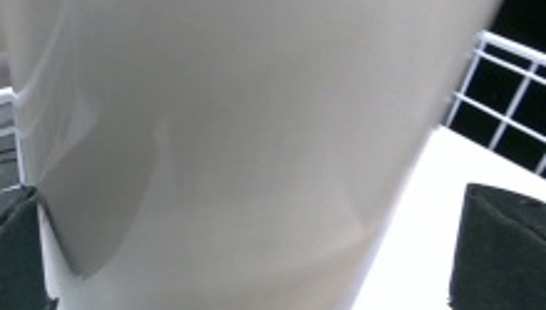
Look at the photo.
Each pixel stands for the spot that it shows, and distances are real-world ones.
- Euclidean distance the spot at pixel [375, 110] to the spot at pixel [271, 204]: 22 mm.
- range to the spot at pixel [286, 271]: 98 mm.
- the spot at pixel [514, 209] range from camera: 89 mm.
- estimated 3D distance, the spot at pixel [539, 288] to the spot at pixel [514, 209]: 14 mm.
